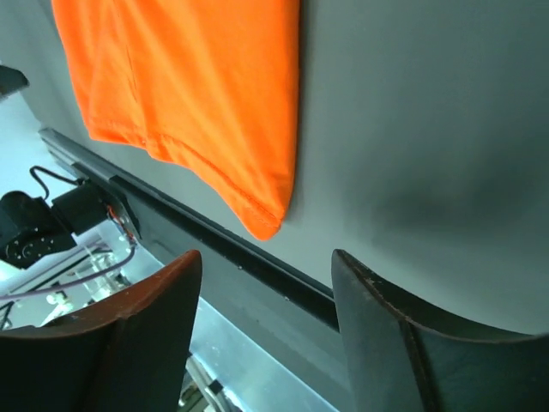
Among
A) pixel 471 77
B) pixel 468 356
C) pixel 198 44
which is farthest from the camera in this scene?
pixel 198 44

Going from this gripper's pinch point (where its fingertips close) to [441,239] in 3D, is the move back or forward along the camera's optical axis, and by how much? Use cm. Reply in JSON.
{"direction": "back", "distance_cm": 2.4}

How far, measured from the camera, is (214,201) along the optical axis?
251 mm

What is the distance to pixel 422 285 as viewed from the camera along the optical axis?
14.5 centimetres

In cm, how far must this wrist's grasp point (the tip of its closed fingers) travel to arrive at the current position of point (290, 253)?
6.5

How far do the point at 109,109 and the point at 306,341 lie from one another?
0.742 ft

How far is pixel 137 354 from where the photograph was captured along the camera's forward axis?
7.5 cm

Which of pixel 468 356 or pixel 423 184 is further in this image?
pixel 423 184

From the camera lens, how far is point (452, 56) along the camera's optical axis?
89 mm

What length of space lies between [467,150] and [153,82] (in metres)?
0.169

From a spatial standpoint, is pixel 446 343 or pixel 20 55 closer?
pixel 446 343

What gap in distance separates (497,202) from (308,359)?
0.225 meters

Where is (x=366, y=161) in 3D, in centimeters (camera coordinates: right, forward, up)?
(3.6, 12.9, 1.8)

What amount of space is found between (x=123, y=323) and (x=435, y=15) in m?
0.106

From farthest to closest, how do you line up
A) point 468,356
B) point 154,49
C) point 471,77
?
point 154,49, point 471,77, point 468,356

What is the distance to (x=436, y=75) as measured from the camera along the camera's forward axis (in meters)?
0.095

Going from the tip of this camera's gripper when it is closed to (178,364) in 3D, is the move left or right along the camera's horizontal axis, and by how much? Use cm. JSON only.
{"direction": "left", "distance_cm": 2.8}

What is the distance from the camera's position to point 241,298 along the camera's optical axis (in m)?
0.320

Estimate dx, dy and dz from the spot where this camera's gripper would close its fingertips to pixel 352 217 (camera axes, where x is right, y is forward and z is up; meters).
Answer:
(0.039, 0.004, 0.016)

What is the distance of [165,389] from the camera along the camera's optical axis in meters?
0.096

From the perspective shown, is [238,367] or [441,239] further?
[238,367]

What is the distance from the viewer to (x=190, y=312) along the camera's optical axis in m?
0.125

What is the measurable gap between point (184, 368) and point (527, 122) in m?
0.128

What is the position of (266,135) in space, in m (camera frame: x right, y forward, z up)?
(-0.004, 0.152, 0.033)

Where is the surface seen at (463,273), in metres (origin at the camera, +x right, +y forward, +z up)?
(0.071, 0.126, -0.024)

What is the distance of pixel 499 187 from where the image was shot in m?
0.099

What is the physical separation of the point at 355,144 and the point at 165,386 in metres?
0.104
